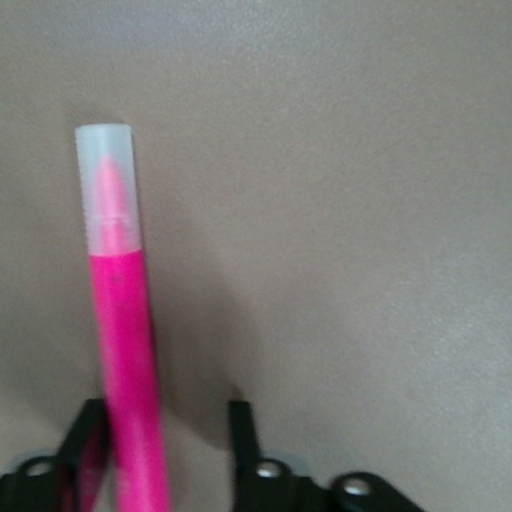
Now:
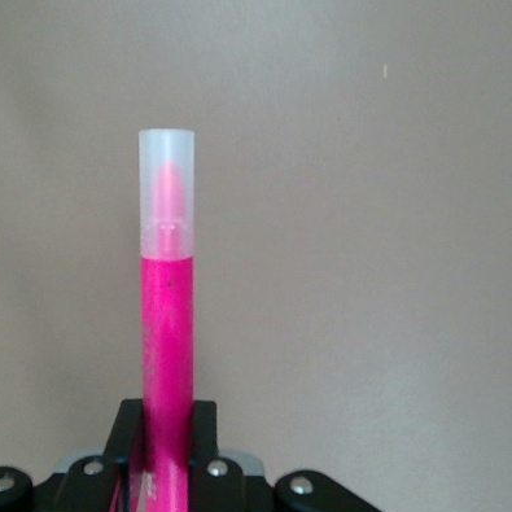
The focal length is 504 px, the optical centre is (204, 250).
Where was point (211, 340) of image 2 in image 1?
[247, 75]
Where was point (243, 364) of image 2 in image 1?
[350, 127]
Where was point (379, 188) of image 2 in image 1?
out of view
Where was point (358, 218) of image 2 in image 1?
out of view
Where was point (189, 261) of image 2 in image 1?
moved
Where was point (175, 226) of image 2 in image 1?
moved
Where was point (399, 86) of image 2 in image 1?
out of view
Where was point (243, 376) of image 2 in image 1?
[358, 162]
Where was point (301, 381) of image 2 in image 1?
out of view
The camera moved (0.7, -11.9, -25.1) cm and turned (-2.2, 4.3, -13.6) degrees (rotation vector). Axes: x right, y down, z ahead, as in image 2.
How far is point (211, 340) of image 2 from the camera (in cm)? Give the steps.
In image 1: (247, 75)
Lens distortion: small
With the camera's turn undone = (247, 75) rotated by (2.2, -4.3, 13.6) degrees = (252, 65)
Disparity in y = 65 − 340 = -275 px
Pixels from centre = 65 − 250 = -185 px
Depth = (focal length × move down − pixels from centre × move ahead) / disparity = (504 × (-11.9) − (-185) × (-25.1)) / (-275) = (-5997.6 − 4643.5) / (-275) = -10641.1 / (-275) = 38.7 cm
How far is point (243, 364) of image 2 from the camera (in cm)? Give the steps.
In image 1: (350, 127)
Lens distortion: small
With the camera's turn undone = (350, 127) rotated by (2.2, -4.3, 13.6) degrees = (338, 142)
Disparity in y = 142 − 364 = -222 px
Pixels from centre = 142 − 250 = -108 px
Depth = (focal length × move down − pixels from centre × move ahead) / disparity = (504 × (-11.9) − (-108) × (-25.1)) / (-222) = (-5997.6 − 2710.8) / (-222) = -8708.4 / (-222) = 39.2 cm
